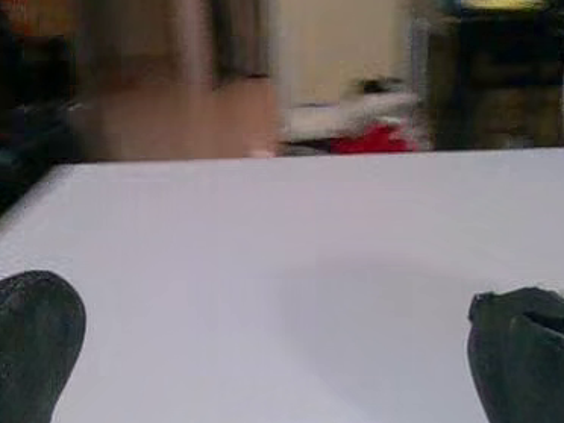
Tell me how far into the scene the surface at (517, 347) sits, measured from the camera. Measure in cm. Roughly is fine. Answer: About 9 cm.
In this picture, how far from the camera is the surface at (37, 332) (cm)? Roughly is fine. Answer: About 8 cm.
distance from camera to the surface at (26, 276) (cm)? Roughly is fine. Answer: About 9 cm.
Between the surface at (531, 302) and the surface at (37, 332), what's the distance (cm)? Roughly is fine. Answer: About 7 cm.
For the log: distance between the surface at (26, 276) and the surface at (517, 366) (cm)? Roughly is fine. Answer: About 7 cm.
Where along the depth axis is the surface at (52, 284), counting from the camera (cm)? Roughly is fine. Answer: About 9 cm.
